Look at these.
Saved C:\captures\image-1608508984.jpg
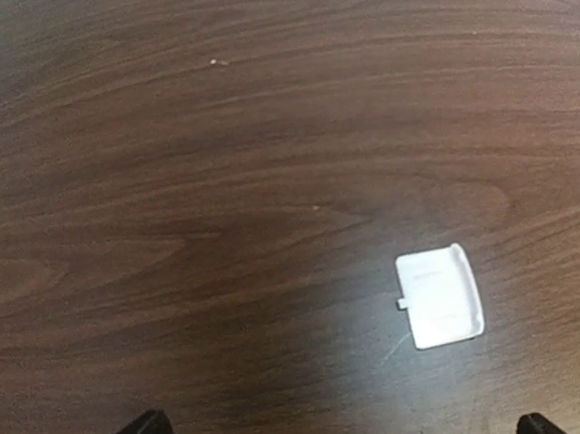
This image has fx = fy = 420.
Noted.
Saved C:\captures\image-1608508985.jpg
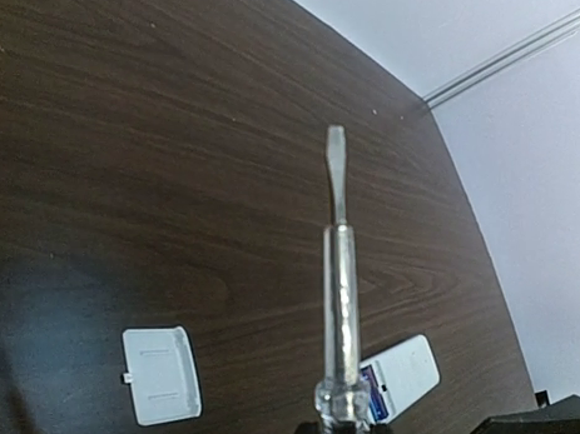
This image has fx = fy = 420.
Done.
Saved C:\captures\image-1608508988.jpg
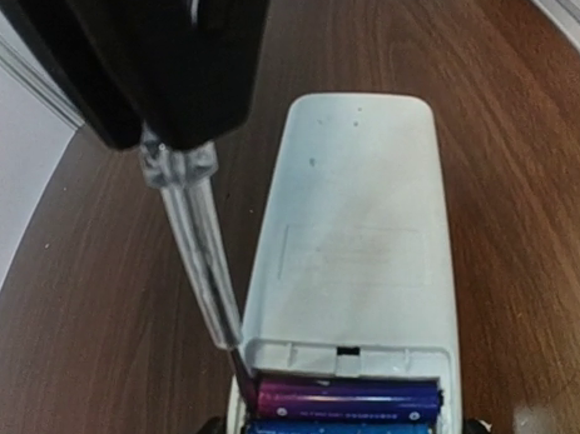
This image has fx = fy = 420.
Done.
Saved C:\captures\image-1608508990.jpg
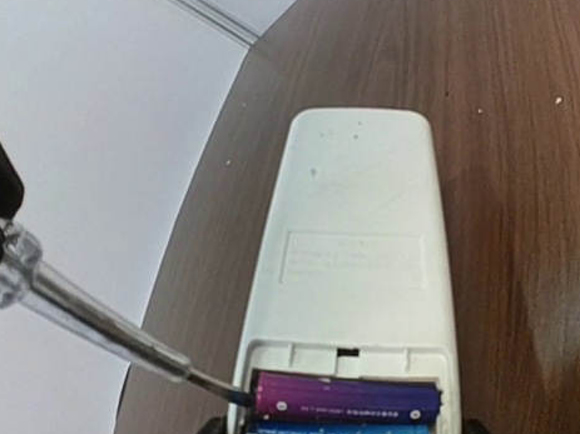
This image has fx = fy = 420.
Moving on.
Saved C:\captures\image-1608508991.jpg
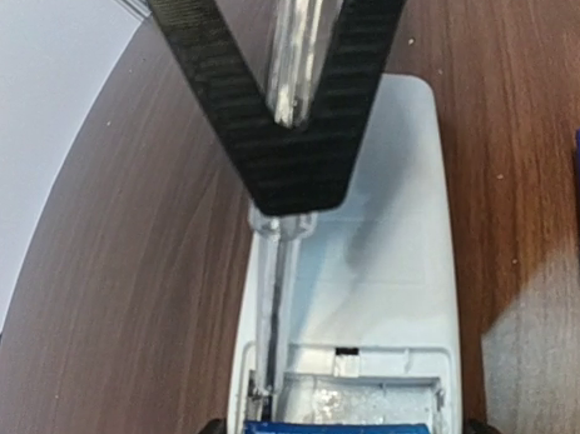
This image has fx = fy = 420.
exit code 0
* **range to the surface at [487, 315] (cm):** 10.2
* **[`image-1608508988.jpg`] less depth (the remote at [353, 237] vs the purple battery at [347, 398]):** purple battery
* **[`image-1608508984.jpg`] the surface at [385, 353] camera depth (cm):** 19.2
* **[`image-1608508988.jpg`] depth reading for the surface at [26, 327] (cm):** 37.6
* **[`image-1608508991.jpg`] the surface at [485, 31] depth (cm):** 14.8
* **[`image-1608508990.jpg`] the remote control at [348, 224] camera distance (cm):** 11.9
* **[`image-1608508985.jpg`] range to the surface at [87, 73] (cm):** 24.8
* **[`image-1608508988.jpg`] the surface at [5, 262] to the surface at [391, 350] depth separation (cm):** 47.5
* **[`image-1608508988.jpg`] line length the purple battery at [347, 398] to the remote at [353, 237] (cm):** 4.3
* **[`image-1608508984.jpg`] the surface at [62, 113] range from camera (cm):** 28.0
